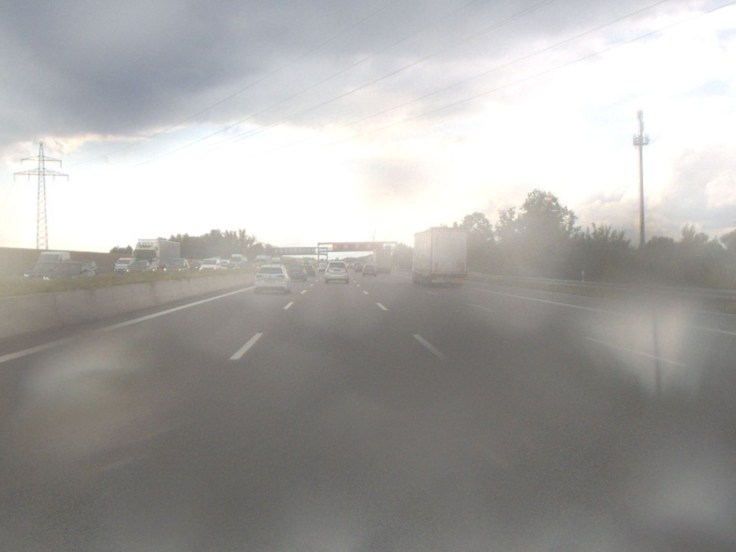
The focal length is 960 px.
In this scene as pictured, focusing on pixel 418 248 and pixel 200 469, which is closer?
pixel 200 469

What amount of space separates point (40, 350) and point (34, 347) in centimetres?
77

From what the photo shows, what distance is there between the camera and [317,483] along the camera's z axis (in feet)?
22.3

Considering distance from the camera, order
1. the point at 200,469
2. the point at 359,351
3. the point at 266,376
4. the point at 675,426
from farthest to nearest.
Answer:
the point at 359,351 → the point at 266,376 → the point at 675,426 → the point at 200,469

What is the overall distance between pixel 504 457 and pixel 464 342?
1178cm

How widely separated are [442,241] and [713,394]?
5335cm

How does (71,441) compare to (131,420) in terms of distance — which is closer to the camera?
(71,441)

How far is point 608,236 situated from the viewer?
75291 millimetres

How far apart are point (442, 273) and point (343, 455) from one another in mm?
57462

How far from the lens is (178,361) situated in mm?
15309

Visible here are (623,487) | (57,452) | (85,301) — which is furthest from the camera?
(85,301)

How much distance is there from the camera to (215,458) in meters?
7.65

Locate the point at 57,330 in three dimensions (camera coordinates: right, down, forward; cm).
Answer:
(-713, 120, 2193)

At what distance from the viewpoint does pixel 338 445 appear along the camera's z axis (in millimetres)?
8209

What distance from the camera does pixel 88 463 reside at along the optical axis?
24.6 ft

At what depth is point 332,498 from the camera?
653cm

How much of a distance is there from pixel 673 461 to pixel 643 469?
459 millimetres

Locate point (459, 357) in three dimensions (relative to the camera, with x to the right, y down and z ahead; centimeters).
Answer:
(156, 132, 1642)

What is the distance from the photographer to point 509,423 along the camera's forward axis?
966cm

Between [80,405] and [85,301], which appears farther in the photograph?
[85,301]

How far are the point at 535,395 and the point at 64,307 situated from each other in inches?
591

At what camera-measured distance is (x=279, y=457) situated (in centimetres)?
767

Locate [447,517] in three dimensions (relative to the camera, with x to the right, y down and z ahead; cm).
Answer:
(48, 140, 587)
